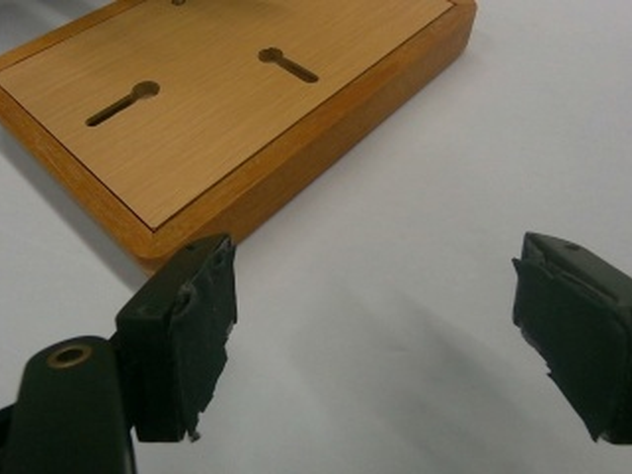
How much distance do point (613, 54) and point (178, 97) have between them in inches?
7.66

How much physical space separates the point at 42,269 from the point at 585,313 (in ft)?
0.51

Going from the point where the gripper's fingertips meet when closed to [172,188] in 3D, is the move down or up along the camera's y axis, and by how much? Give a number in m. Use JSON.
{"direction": "up", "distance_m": 0.023}

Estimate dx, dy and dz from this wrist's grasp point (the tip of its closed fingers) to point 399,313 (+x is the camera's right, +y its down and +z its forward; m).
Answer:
(0.011, 0.015, 0.019)

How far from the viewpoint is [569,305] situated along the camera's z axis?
0.07m

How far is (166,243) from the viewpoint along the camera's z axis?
0.400 ft

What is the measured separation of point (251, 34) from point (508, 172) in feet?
0.37

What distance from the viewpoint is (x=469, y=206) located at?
150 mm

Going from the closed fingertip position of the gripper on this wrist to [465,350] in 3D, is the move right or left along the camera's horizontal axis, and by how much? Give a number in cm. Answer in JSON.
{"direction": "right", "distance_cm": 2.9}

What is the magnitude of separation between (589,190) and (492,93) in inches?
2.30

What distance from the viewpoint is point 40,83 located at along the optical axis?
158 millimetres

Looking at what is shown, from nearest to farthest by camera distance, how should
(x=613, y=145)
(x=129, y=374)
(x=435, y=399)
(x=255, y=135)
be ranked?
(x=129, y=374), (x=435, y=399), (x=255, y=135), (x=613, y=145)

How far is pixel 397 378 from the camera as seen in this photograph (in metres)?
0.12

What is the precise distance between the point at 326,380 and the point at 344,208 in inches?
2.35

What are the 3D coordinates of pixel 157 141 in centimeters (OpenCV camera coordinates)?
(-5.1, -3.1, 14.1)

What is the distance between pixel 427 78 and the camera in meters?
0.18

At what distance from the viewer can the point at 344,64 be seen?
158 mm

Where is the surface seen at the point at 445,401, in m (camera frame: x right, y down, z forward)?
(0.036, 0.045, 0.116)

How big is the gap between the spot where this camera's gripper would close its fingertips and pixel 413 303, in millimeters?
28

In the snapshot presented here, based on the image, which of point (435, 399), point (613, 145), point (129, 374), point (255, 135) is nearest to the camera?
point (129, 374)

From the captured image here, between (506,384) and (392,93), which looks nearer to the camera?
(506,384)

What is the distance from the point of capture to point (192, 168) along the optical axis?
134mm

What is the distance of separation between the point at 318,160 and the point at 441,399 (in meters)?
0.09

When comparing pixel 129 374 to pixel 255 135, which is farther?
pixel 255 135

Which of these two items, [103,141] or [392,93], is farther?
[392,93]

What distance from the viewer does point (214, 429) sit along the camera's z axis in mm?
115

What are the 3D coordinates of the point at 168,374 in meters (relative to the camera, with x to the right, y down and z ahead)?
(-0.023, 0.021, 0.068)
